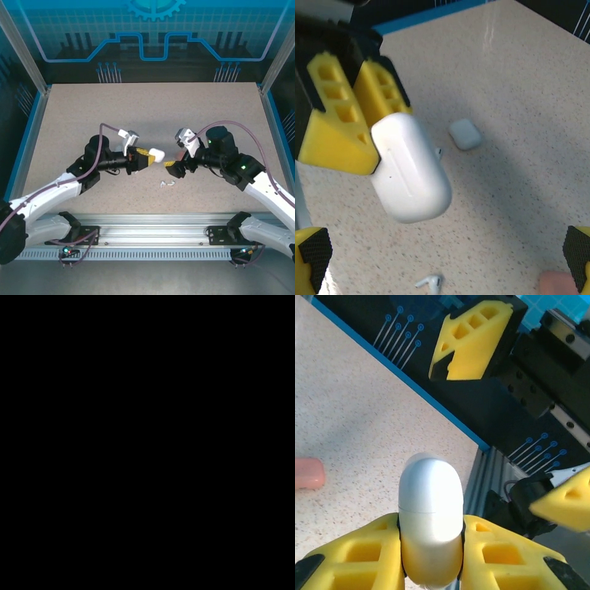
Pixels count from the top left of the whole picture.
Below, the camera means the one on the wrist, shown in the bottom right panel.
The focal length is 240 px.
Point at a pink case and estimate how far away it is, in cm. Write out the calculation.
Position in the image: (299, 474)
Edge pixels: (299, 457), (299, 489)
Apparent span = 489 − 457 = 32 px
Actual span ≈ 4.2 cm
Distance = focal length × actual span ÷ apparent span = 240 × 4.2 ÷ 32 = 31.5 cm
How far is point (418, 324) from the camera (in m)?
0.66
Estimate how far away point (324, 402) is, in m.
0.44
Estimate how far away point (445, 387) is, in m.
0.71
